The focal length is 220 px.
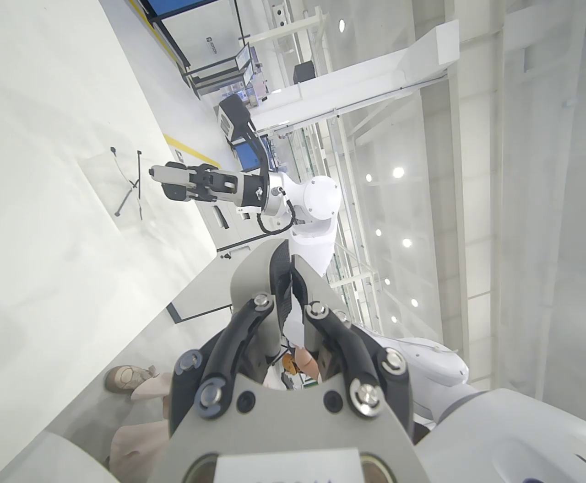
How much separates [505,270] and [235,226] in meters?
3.73

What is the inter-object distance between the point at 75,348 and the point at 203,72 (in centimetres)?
375.5

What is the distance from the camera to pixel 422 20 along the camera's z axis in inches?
97.72

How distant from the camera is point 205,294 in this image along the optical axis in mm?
1271

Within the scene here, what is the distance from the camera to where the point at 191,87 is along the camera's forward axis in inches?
107.64

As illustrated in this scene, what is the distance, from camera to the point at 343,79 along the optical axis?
3057 millimetres

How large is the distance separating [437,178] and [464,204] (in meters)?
0.65

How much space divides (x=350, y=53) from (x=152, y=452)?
5311mm

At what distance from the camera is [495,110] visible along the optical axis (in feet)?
8.07

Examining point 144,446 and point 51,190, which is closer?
point 51,190

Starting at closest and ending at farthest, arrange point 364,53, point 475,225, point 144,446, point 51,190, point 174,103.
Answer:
point 51,190, point 144,446, point 174,103, point 475,225, point 364,53

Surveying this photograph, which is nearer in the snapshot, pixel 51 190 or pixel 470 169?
pixel 51 190

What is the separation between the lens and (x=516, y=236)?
2605mm

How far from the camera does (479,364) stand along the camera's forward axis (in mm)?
3530

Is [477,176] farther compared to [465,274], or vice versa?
[465,274]

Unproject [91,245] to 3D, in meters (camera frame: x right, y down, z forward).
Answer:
(-0.224, -0.012, 0.230)

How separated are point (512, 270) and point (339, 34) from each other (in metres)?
4.76

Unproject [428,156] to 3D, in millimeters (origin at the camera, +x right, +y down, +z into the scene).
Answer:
(2150, -1554, 3208)

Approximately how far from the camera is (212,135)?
3119 millimetres

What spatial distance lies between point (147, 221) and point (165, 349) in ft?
3.49

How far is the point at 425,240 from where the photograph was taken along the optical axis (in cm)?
365.2

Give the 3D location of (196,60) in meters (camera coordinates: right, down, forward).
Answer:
(-1.224, -2.531, 2.632)

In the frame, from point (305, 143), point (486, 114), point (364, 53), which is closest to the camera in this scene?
point (486, 114)
